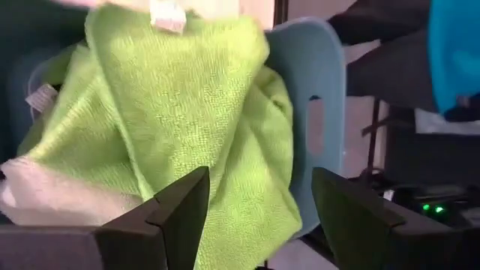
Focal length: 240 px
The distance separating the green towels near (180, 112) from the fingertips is three inches.
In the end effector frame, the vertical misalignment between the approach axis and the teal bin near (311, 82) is one inch up.
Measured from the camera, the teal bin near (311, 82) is ten inches away.
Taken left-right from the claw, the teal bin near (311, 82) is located two inches right.
